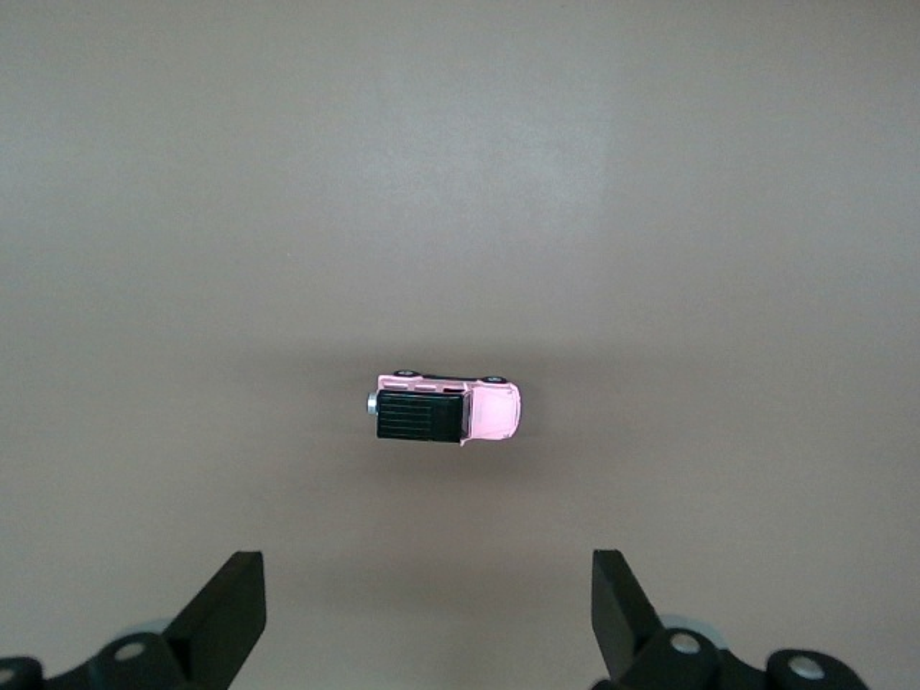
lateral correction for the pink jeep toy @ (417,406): Left.
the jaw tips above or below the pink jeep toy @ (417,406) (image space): Below.
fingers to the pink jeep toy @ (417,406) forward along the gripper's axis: 29.1 centimeters.
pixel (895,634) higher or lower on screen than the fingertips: Lower.
